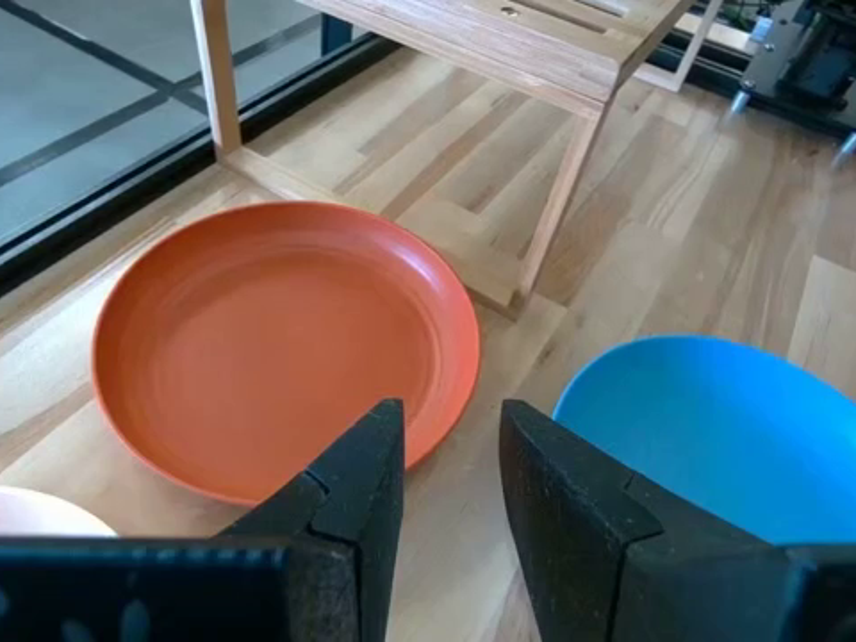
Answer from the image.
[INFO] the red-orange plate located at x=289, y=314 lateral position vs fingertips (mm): 80 to the left
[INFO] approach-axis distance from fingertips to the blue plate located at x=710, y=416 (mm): 191
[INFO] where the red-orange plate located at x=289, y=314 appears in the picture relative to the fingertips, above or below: above
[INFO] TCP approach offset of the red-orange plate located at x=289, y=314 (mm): 225
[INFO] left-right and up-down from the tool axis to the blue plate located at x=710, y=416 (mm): 160 to the right; 103 down
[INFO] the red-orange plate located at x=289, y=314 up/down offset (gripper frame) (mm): 54 down
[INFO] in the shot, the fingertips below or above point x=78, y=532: above
